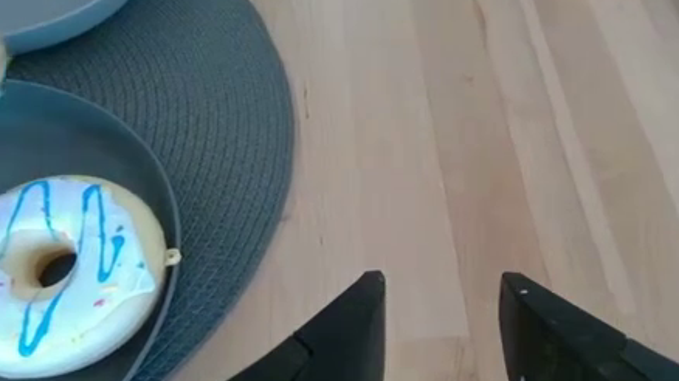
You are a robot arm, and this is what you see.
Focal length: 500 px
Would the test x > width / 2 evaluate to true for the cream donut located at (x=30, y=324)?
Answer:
No
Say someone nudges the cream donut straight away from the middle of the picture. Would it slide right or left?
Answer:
Left
